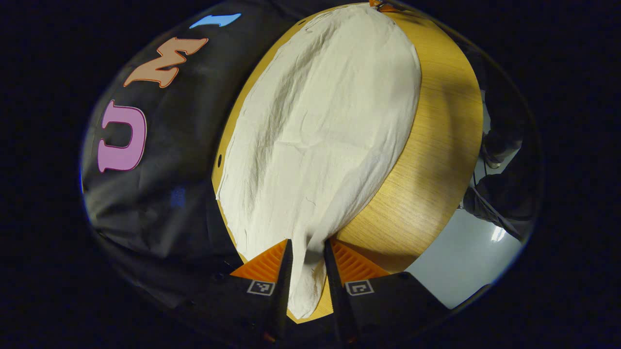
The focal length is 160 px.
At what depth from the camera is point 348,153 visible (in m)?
0.131

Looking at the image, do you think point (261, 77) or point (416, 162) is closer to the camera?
point (416, 162)

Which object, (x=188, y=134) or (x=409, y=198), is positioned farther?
(x=188, y=134)

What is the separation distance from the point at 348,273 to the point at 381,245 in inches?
1.67

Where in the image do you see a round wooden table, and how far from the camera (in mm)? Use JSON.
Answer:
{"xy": [436, 160], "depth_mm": 83}

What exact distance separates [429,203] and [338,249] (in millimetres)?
84

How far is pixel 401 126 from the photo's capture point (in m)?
0.100

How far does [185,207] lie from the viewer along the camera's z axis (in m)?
0.500

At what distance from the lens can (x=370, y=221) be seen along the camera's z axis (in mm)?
117

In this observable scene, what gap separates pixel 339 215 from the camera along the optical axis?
4.99 inches

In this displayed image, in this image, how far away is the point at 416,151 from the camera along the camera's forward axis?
0.313 feet

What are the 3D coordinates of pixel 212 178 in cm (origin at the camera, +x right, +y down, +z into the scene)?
(-41.8, 0.0, 56.8)

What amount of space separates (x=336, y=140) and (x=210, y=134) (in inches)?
23.86

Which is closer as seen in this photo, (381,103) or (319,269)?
(381,103)

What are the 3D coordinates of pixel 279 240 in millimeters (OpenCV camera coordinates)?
(-41, 92, 184)

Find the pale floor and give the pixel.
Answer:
[465, 261]

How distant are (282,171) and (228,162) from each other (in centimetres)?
28.9

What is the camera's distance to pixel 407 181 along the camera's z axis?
0.099 metres

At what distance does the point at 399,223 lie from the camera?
0.327 ft
